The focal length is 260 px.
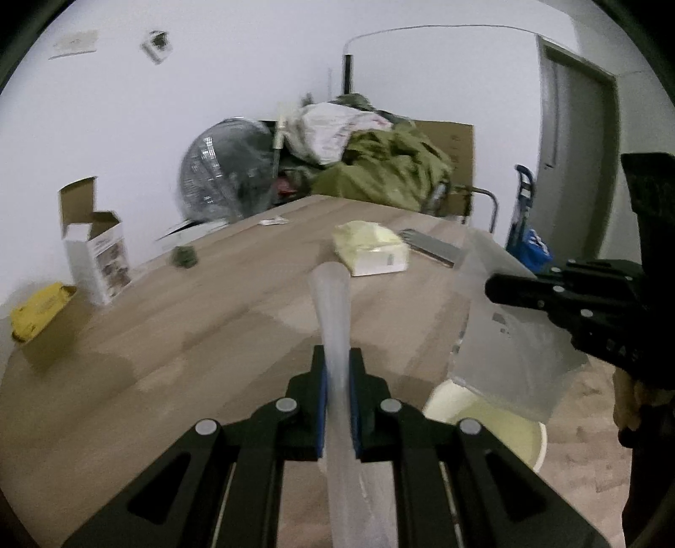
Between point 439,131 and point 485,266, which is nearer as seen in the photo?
point 485,266

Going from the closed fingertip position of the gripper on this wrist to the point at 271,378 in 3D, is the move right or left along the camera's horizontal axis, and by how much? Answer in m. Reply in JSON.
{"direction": "left", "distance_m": 0.062}

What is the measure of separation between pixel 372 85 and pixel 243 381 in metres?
2.21

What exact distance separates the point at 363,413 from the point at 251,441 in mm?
38

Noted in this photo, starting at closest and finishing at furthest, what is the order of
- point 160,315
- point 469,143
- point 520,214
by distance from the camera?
point 160,315 → point 520,214 → point 469,143

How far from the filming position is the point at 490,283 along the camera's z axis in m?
0.14

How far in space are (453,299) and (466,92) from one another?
1931mm

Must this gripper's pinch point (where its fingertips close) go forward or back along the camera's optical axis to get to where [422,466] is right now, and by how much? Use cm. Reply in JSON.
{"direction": "back", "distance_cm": 7.8}

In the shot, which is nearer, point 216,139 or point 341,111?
point 216,139

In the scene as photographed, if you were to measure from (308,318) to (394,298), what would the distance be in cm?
12.4

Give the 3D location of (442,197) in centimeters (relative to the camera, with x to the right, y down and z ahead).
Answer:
(40.8, -33.6, 87.5)

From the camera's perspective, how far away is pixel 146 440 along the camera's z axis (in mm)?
159

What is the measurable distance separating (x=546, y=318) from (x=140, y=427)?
34.7 cm

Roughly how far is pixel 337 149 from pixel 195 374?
0.95 metres

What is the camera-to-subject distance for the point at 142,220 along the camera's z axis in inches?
24.57

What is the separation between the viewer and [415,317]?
32.1cm

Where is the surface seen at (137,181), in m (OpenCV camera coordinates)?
(-0.590, -0.316, 0.559)

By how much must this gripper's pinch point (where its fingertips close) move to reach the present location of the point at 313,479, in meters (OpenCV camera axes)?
(-0.015, 0.111, 0.024)

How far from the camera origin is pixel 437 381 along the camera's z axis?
0.24m

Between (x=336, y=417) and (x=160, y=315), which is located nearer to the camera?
(x=336, y=417)

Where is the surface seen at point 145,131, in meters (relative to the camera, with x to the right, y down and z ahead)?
(-0.565, -0.466, 0.512)

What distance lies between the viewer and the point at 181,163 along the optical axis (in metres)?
0.69

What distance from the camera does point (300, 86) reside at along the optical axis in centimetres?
117.5

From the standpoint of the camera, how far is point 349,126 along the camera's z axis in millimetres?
941

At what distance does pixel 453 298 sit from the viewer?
1.155 ft

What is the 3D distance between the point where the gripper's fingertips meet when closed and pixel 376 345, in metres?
0.16

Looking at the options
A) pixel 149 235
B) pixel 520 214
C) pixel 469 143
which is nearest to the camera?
pixel 149 235
